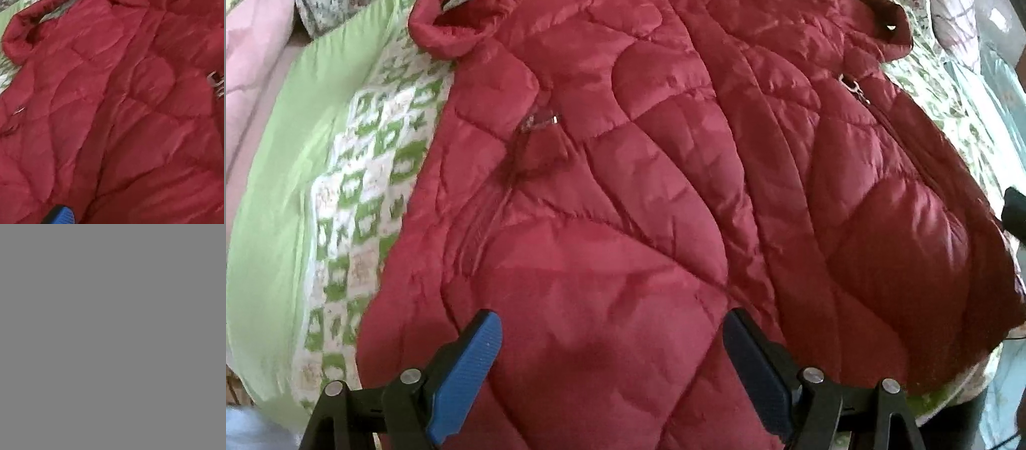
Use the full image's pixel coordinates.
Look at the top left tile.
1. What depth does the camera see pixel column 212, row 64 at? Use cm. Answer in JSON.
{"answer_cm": 26.4}
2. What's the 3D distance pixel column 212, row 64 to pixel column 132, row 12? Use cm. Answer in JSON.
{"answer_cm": 22.1}
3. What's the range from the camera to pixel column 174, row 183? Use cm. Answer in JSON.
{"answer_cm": 18.3}
